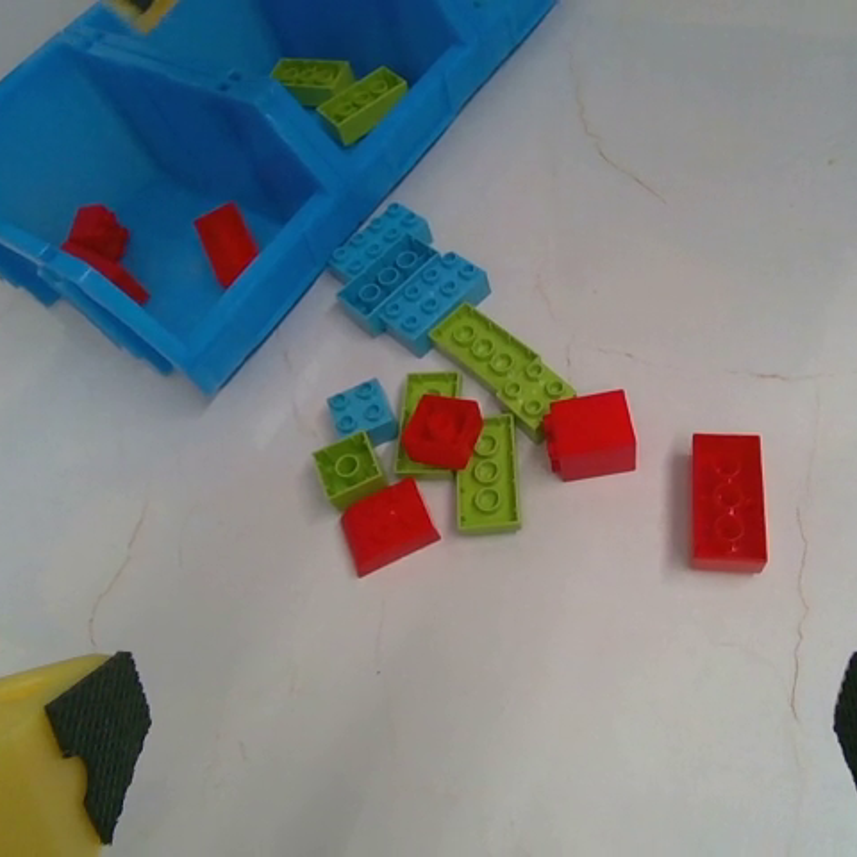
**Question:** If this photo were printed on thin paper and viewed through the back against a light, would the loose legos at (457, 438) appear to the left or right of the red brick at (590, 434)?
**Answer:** right

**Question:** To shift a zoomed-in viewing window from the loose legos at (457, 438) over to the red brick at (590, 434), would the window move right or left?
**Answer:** right

